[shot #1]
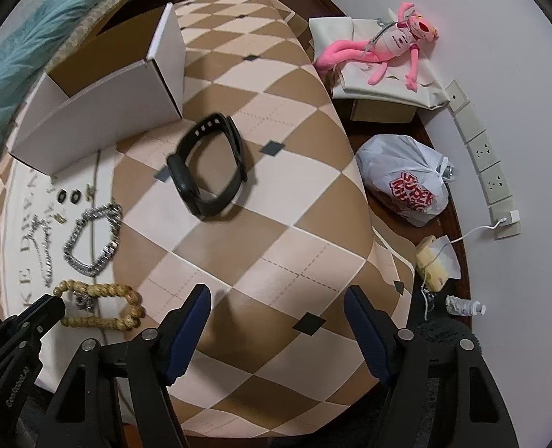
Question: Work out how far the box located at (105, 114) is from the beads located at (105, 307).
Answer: 15.1 centimeters

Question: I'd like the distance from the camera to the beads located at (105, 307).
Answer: 13.3 centimeters

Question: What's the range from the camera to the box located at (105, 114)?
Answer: 12.6 centimeters

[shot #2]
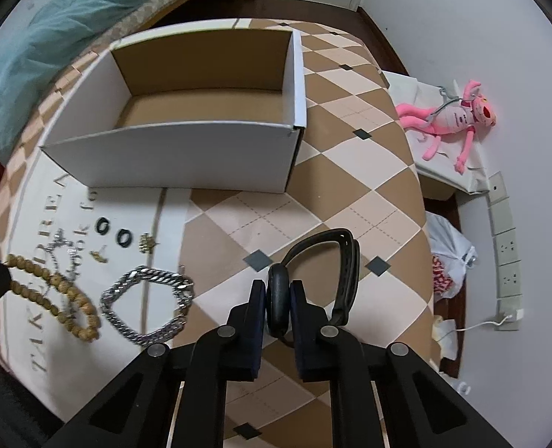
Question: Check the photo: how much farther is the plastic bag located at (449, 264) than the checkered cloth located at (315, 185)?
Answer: 26.3 centimeters

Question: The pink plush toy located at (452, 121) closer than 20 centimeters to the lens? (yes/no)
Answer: no

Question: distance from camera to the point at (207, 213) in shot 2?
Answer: 15.5 centimeters

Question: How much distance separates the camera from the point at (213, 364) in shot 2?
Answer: 6.0 centimeters

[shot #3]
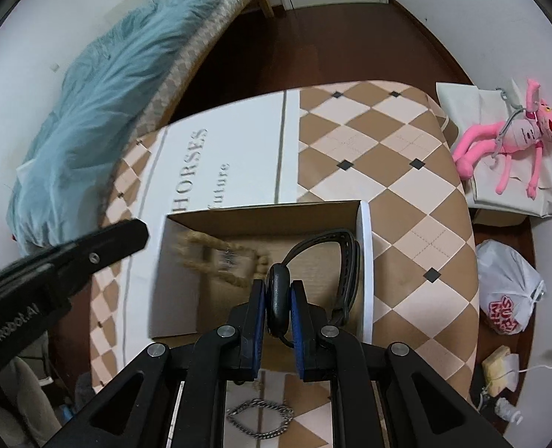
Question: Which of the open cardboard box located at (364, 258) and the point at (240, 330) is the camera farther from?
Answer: the open cardboard box located at (364, 258)

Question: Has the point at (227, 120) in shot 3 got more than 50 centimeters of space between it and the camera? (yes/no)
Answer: no

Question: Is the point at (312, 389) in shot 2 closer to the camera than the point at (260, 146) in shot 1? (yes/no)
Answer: yes

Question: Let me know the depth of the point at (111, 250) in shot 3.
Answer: 9.5 centimeters

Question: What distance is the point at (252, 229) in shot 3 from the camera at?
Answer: 22.1 centimeters

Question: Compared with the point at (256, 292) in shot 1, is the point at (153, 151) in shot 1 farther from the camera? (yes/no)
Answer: yes

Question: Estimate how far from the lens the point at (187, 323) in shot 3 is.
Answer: 21.5 centimeters

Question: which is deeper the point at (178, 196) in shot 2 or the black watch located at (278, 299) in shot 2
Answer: the point at (178, 196) in shot 2

